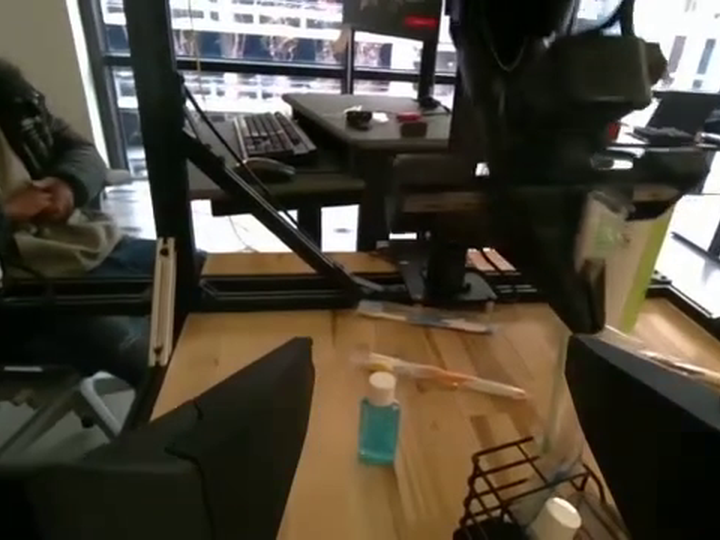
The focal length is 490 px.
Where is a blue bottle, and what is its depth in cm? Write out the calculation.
Pixel: (378, 405)
Edges: (360, 417), (400, 419)
Size in pixels = √((400 − 360)² + (419 − 417)²) = 40 px
Actual size ≈ 3.5 cm
Depth = focal length × actual size ÷ size in pixels = 490 × 3.5 ÷ 40 = 42.9 cm
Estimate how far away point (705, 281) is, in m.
2.736
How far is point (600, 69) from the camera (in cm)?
21.6
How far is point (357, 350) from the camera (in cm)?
58.9
